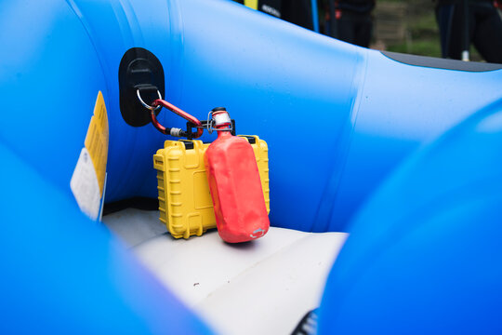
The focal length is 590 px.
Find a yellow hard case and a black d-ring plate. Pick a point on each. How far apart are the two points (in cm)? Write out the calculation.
Yellow hard case: pixel (194, 185), depth ~ 114.6 cm
Black d-ring plate: pixel (141, 79), depth ~ 110.9 cm
Offset in the image plane ~ 22.3 cm
Depth offset = 114.6 - 110.9 = 3.7 cm
Straight-line distance = sqrt(offset in the image plane**2 + depth offset**2) = sqrt(22.3**2 + 3.7**2) = 22.6 cm
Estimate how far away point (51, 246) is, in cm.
68.3
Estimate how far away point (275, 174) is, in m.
1.29
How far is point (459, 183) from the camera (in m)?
0.64
